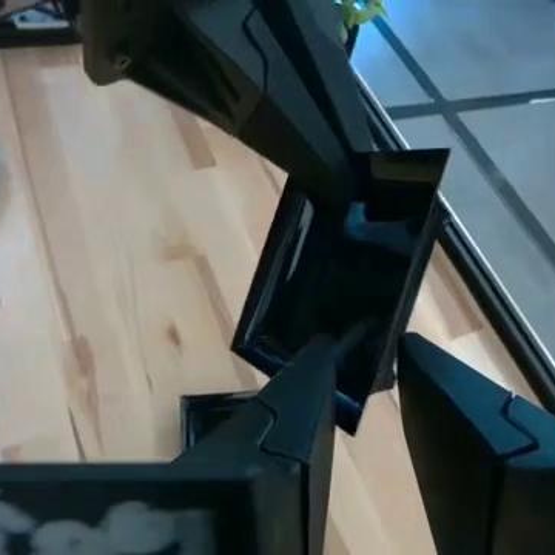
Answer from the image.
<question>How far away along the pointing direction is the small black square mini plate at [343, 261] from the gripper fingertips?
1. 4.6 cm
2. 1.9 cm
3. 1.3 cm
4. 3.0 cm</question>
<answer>4. 3.0 cm</answer>
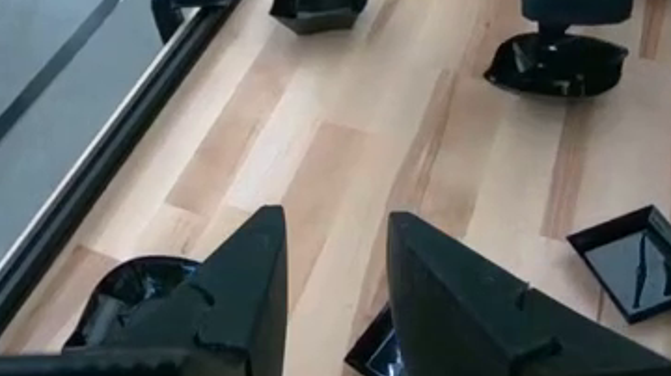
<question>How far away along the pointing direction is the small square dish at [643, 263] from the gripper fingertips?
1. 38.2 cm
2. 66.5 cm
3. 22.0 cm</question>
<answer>3. 22.0 cm</answer>
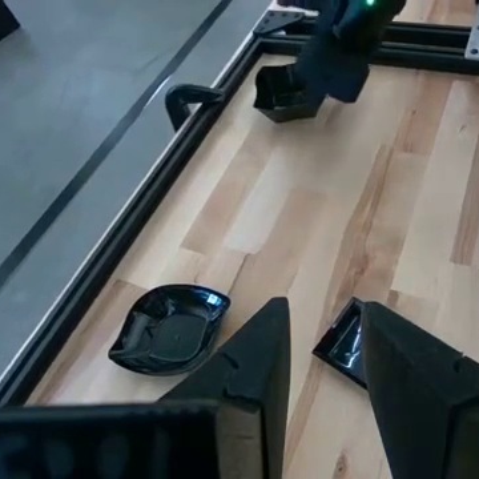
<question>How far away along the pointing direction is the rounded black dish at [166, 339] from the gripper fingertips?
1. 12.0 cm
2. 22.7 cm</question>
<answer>2. 22.7 cm</answer>
